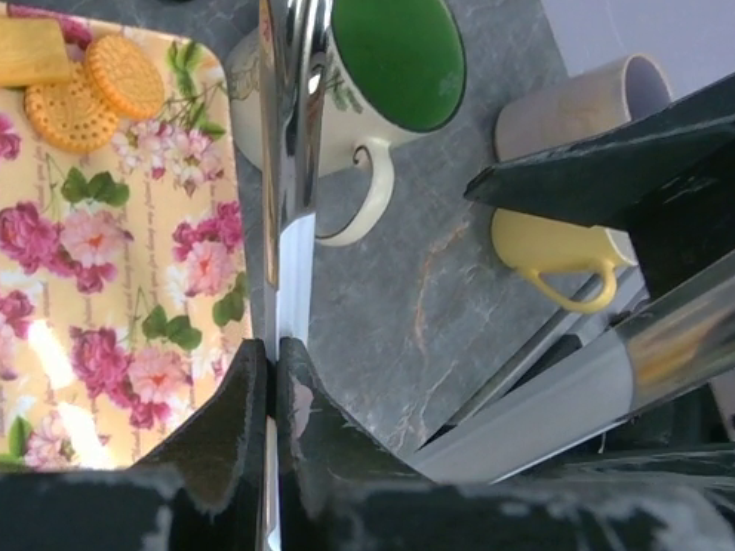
The yellow mug at x=546, y=248 lies at roughly 52.8 centimeters from the camera.
Going straight from pixel x=409, y=385 to the yellow mug at x=546, y=248 covers 16.0 centimeters.
The estimated depth of pixel x=409, y=385 from the camera is 46.8 centimeters.
